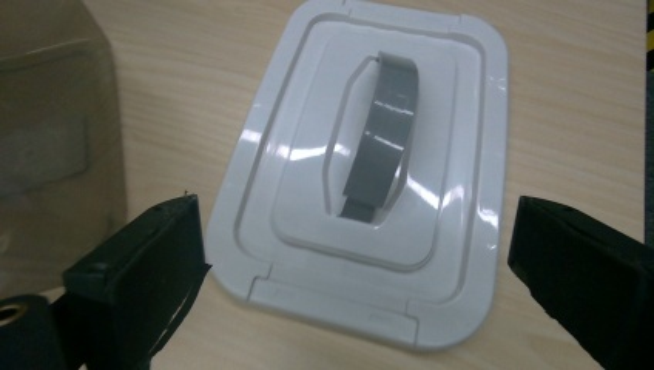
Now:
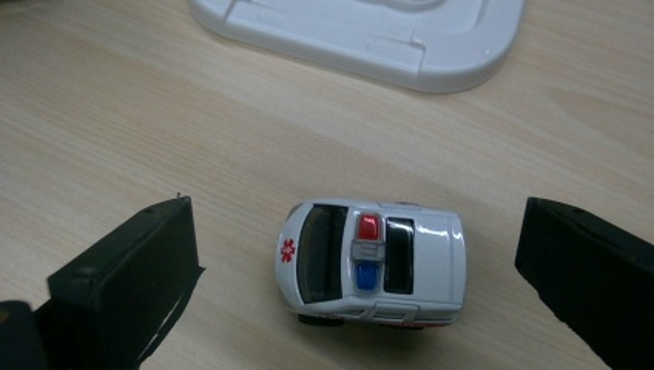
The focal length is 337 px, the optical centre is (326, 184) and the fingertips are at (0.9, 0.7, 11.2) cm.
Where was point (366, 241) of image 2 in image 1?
out of view
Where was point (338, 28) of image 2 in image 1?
[344, 301]
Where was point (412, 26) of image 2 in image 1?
[406, 297]
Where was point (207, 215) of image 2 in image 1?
out of view
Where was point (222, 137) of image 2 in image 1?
out of view
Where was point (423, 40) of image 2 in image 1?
[416, 313]
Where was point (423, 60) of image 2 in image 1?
[418, 333]
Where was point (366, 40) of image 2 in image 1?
[368, 313]
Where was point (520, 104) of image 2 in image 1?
[504, 355]
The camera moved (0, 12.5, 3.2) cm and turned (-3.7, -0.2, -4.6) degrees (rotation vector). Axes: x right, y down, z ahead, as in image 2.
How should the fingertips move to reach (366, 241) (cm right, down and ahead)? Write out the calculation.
Same point in image 1: out of view, so can't triangulate
Estimated depth ≈ 9.5 cm
Right of the camera = (x - centre x) · depth / focal length = (366 - 326) · 9.5 / 337 = 1.1 cm
Down from the camera = (y - centre y) · depth / focal length = (241 - 184) · 9.5 / 337 = 1.6 cm
From the fingertips = (right, down, depth) - fingertips = (1.1, 1.6, 9.5) - (0.9, 0.7, 11.2) = (0.2, 0.9, -1.7) cm
Between the fingers? yes
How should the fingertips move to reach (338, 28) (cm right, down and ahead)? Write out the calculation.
Same point in image 1: (344, 301)
Lens distortion: small
With the camera's turn undone = (344, 301) rotated by (3.7, 0.2, 4.6) degrees = (336, 278)
Parallax in y = 278 - 28 = 250 px
Pixels from centre = 278 - 184 = 94 px
Depth = (focal length · move down - pixels from centre · move ahead) / parallax = (337 · 12.5 - 94 · 3.2) / 250 = (4212.5 - 300.8) / 250 = 3911.7 / 250 = 15.6 cm
Right of the camera = (x - centre x) · depth / focal length = (338 - 326) · 15.6 / 337 = 0.6 cm
Down from the camera = (y - centre y) · depth / focal length = (28 - 184) · 15.6 / 337 = -7.2 cm
From the fingertips = (right, down, depth) - fingertips = (0.6, -7.2, 15.6) - (0.9, 0.7, 11.2) = (-0.3, -7.9, 4.4) cm
Between the fingers? no
